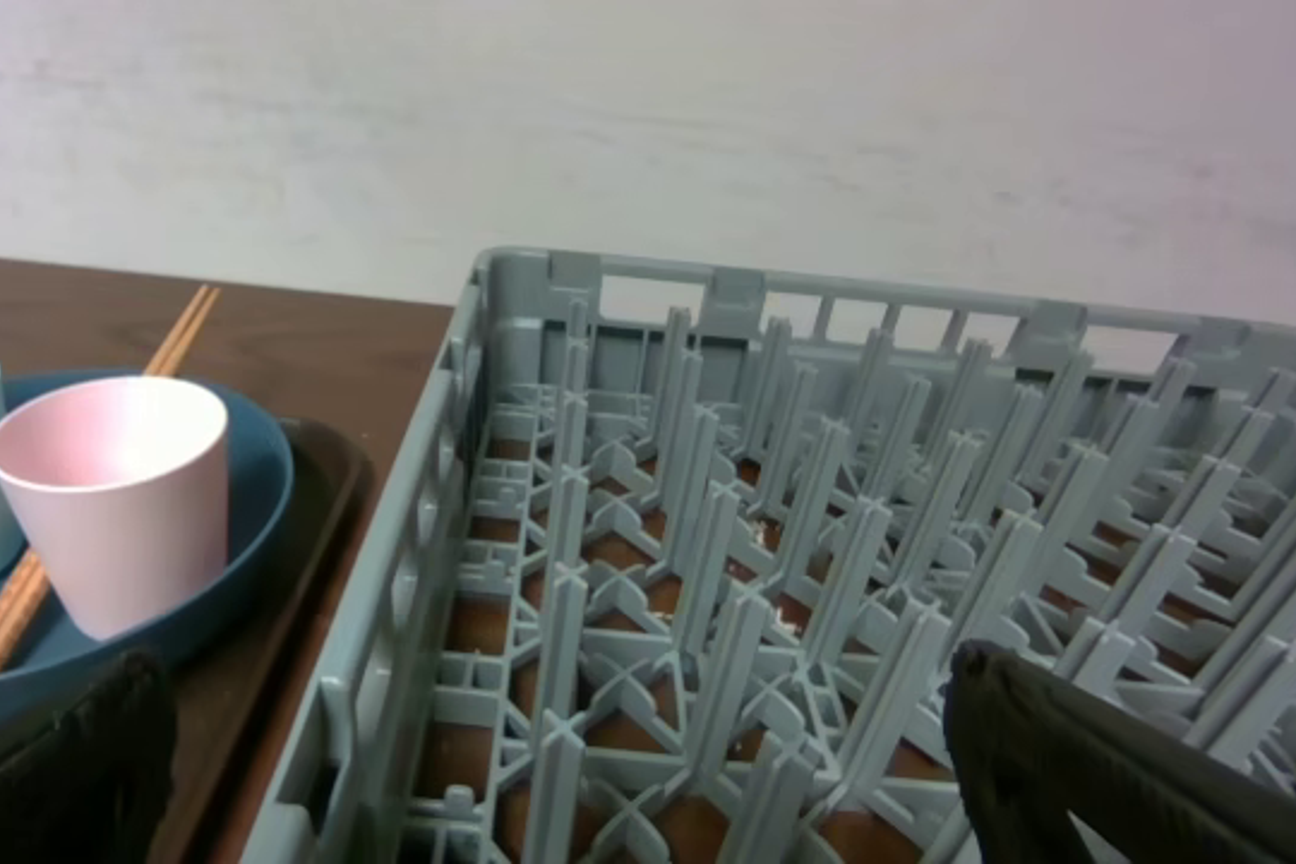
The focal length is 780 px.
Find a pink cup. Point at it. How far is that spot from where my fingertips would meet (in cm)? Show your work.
Where the fingertips would meet: pixel (540, 714), depth: about 9.5 cm
Pink cup: pixel (104, 454), depth: about 30.5 cm
Ahead = object depth - fingertip depth = 30.5 - 9.5 = 21.0 cm
Right of the fingertips: about -17.2 cm
Down from the fingertips: about -2.4 cm
Total distance = sqrt(ahead^2 + right^2 + down^2) = sqrt(21.0^2 + (-17.2)^2 + (-2.4)^2) = 27.3 cm
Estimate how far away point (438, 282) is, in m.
0.61
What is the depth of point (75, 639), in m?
0.30
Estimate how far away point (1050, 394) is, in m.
0.44
